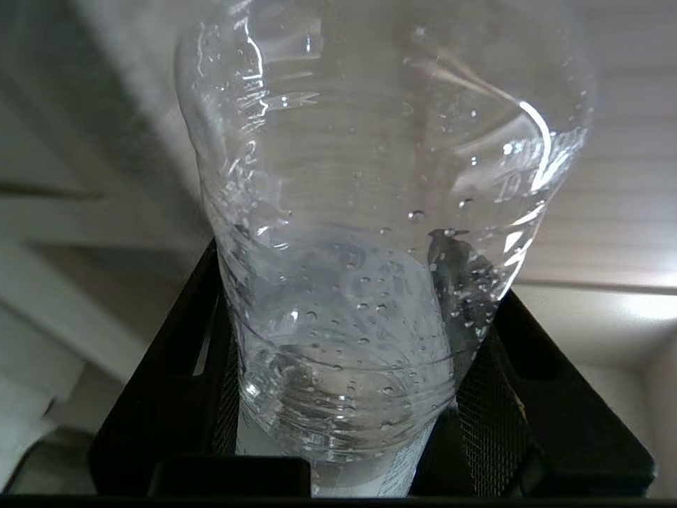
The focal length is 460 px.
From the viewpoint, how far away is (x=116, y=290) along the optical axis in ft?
2.101

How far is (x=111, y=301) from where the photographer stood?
0.633 metres

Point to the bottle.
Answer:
(371,233)

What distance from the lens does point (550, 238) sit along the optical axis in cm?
87.3

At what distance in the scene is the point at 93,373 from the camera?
1059 millimetres

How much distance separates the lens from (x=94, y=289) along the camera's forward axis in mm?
599

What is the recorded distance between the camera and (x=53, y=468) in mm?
964

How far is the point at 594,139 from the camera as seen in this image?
0.685m
